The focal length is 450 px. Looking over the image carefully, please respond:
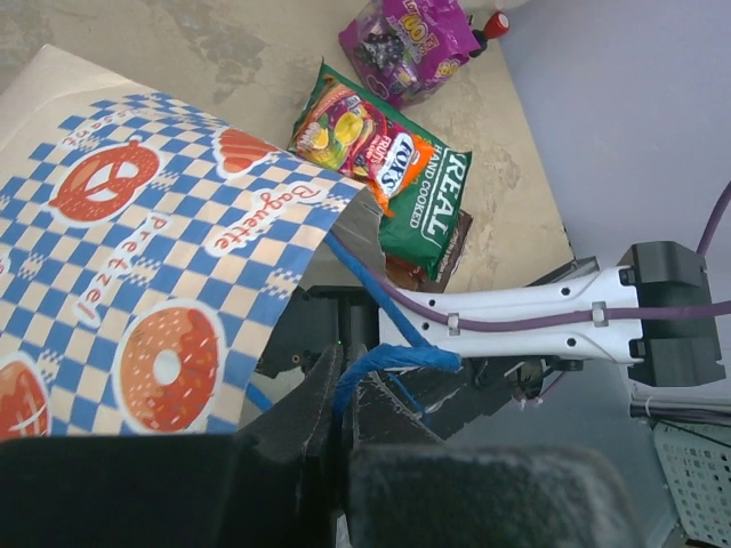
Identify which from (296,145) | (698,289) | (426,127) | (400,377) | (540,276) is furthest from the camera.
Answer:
(540,276)

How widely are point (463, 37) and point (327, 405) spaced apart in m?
0.56

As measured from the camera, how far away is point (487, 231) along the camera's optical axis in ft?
2.37

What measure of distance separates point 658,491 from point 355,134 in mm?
893

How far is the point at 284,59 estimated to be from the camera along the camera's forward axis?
0.57 meters

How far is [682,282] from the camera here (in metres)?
0.28

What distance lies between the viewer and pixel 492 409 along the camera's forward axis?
0.65 meters

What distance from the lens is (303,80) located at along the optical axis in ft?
1.89

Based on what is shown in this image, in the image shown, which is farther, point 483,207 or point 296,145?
point 483,207

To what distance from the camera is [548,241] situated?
2.655ft

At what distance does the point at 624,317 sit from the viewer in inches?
10.95

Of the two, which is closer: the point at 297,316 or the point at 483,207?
the point at 297,316

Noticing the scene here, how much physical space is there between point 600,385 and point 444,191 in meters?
0.51

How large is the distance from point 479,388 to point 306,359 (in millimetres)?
434

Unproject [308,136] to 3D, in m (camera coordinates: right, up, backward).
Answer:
(-0.068, 0.154, -0.484)

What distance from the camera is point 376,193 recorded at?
0.51 m

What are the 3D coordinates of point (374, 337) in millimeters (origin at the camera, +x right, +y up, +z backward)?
(2, -45, -334)
